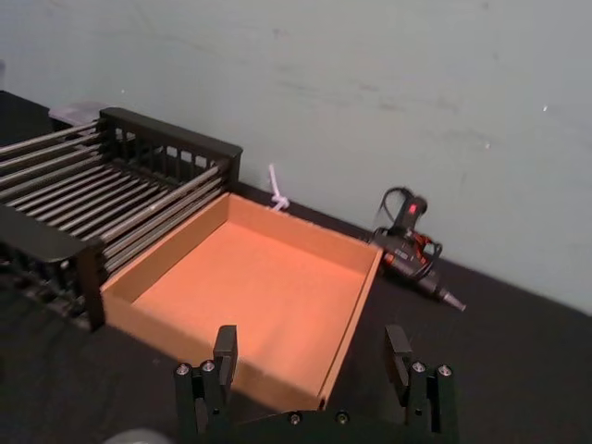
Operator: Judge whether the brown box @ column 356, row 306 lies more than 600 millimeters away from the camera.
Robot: No.
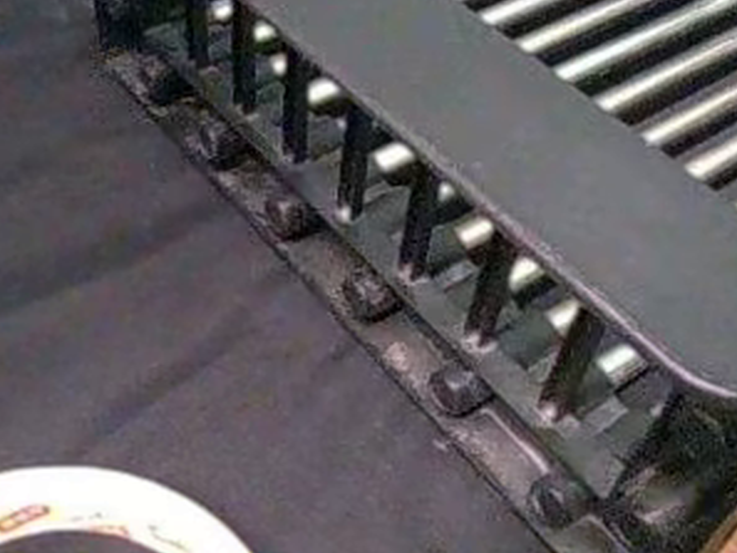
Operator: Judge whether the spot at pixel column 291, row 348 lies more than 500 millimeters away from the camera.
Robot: No.
